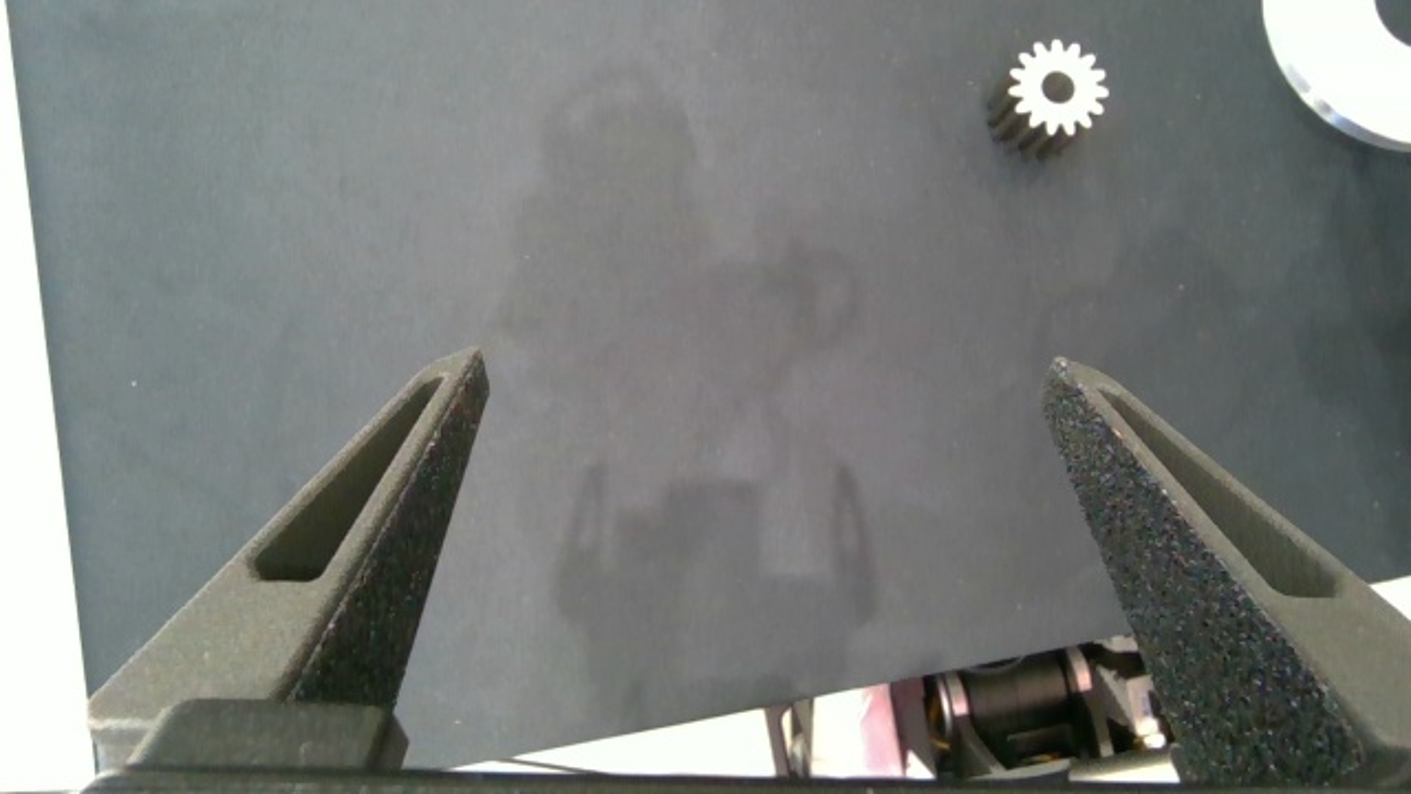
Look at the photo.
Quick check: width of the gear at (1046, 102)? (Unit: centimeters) about 4.0 cm
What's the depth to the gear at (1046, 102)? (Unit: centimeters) about 30.4 cm
